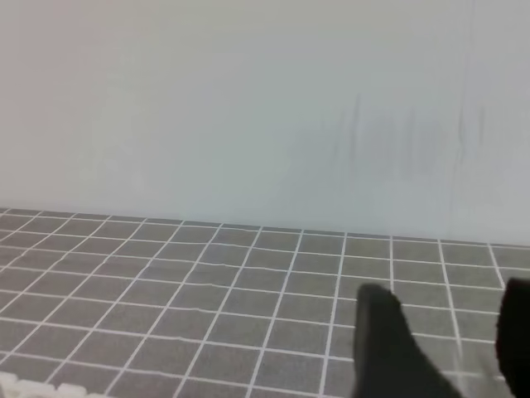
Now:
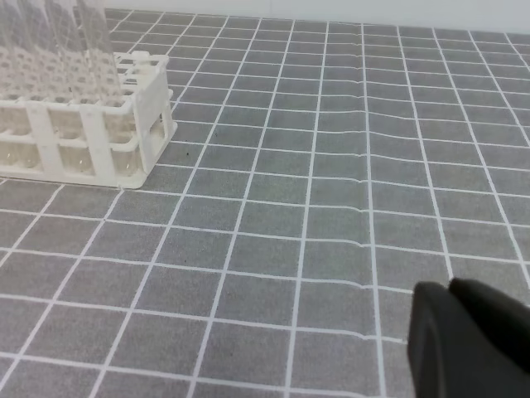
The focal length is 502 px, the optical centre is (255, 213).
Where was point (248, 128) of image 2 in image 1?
out of view
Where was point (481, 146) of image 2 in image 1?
out of view
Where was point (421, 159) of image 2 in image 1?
out of view
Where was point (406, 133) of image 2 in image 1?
out of view
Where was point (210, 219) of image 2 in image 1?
out of view
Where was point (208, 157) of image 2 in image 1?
out of view
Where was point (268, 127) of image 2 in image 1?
out of view
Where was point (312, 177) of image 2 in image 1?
out of view
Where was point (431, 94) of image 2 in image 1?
out of view
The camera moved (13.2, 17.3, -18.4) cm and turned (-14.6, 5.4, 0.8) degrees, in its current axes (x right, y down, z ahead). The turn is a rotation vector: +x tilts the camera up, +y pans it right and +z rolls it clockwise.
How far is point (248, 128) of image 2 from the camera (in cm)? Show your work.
In image 1: out of view, so can't triangulate
Depth by eye ≈ 47.4 cm
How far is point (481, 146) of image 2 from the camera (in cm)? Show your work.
In image 1: out of view, so can't triangulate
Depth by eye ≈ 44.8 cm
